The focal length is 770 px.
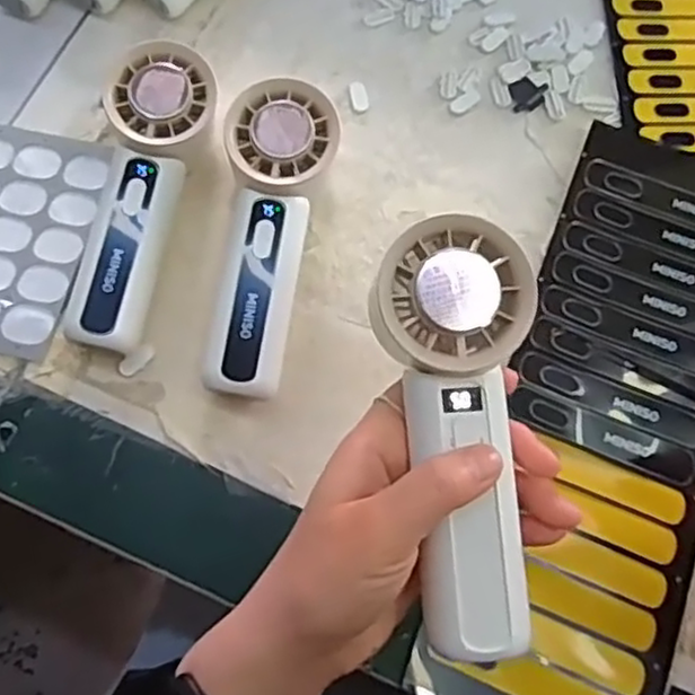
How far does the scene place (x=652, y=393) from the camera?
15.76 inches

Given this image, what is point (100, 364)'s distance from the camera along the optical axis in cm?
38.6

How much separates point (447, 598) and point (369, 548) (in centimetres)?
3.8

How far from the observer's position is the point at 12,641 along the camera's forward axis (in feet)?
3.384

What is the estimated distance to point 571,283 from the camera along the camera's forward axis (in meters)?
0.415

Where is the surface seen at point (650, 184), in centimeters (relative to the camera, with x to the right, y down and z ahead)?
(16.5, -9.1, 42.9)

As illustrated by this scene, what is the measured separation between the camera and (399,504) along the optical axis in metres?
0.269

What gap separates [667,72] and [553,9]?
78mm

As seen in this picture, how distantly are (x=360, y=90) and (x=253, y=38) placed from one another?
7.5 cm

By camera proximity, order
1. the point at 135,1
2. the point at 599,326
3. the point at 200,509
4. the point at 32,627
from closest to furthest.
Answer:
the point at 200,509, the point at 599,326, the point at 135,1, the point at 32,627

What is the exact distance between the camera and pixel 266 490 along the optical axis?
0.372 metres

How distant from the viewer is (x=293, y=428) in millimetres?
380

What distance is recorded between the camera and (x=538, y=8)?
1.535 feet

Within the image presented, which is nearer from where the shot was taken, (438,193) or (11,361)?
(11,361)

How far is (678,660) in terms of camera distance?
37.1 cm

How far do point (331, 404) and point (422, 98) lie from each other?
0.629 ft

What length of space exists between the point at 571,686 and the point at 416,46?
348 millimetres

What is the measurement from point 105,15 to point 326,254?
0.697 feet

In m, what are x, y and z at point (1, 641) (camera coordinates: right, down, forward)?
(-0.460, 0.386, 1.029)

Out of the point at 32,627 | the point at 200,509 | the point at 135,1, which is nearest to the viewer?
the point at 200,509

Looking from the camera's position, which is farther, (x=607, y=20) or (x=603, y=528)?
(x=607, y=20)

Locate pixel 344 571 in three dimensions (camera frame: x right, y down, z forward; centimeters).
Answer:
(-0.2, 7.4, 26.8)

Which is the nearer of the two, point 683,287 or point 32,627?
point 683,287
